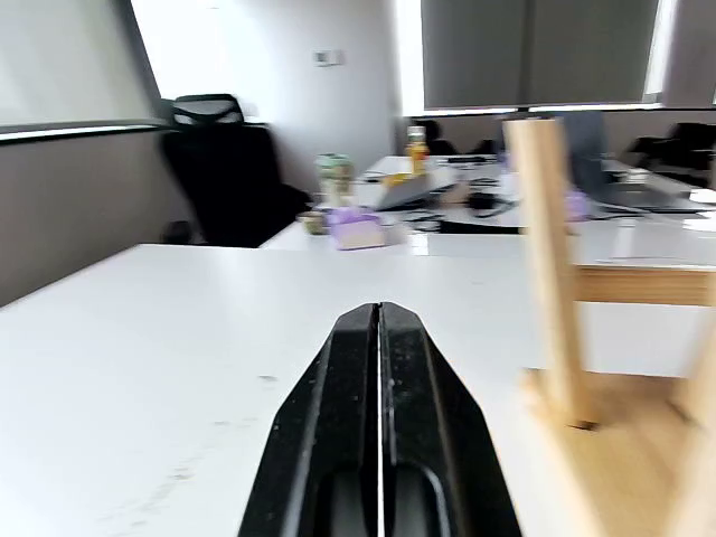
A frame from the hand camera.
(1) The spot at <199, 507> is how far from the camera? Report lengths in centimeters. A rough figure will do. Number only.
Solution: 23
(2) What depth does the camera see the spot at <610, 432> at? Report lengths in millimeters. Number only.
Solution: 241
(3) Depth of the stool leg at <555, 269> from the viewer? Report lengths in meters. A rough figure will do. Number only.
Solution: 0.21
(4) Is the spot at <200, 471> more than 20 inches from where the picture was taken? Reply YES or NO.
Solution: NO
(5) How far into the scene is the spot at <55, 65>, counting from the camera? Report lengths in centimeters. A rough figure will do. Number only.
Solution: 118
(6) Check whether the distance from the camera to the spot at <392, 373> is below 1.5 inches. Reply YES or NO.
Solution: NO
